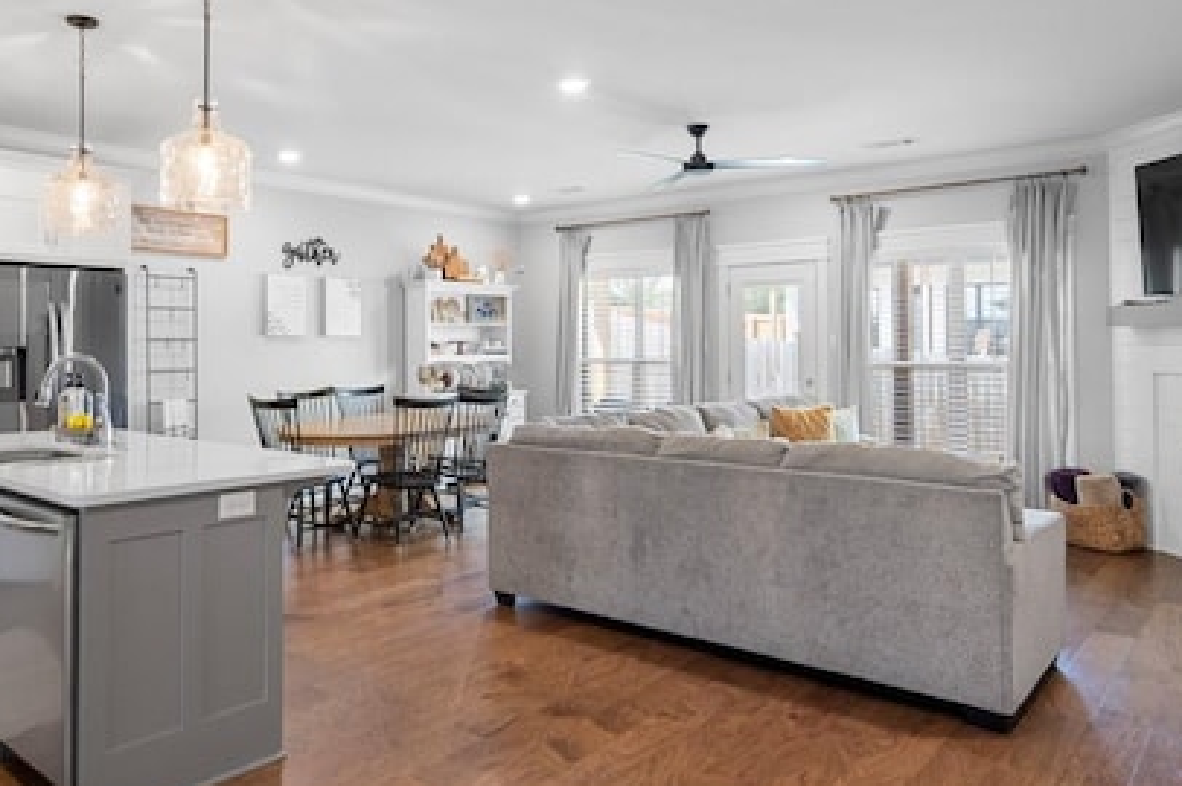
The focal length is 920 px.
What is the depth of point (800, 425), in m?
5.72
